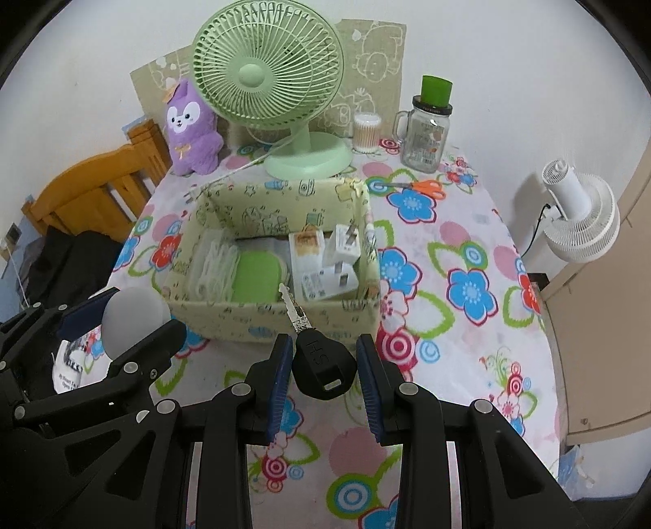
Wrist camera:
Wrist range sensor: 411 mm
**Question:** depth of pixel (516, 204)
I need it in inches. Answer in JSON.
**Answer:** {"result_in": 24.4}

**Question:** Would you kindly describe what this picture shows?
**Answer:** A black gripper is in front of a table with a colourful floral cloth, on which there are a green fan, a purple plush toy, a glass jar with a green lid and a patterned open box of small items, with a white fan off to the right.

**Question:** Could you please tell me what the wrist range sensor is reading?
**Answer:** It reads 411 mm.

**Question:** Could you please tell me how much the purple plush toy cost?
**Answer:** I'm sorry, but the photo can't tell me what the toy cost.

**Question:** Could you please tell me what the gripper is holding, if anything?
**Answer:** A key with a black head.

